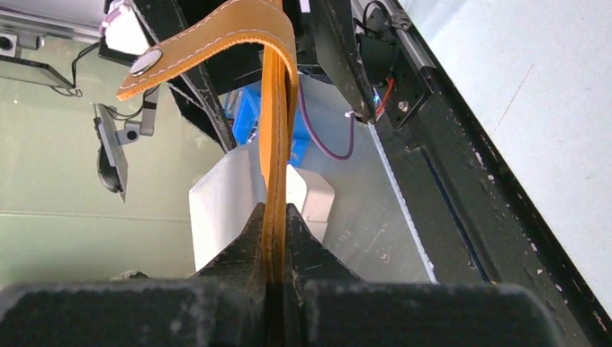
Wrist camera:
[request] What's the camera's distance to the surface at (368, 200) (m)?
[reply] 0.578 m
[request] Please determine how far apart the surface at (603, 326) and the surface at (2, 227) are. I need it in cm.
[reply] 186.1 cm
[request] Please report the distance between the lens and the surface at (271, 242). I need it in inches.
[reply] 3.9 in
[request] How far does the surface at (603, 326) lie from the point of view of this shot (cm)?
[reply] 30.3 cm
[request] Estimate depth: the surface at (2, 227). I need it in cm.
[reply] 147.1 cm
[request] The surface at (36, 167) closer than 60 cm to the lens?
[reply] no
